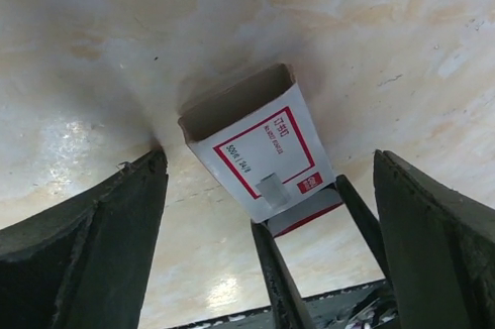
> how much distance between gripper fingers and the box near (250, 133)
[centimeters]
1.4
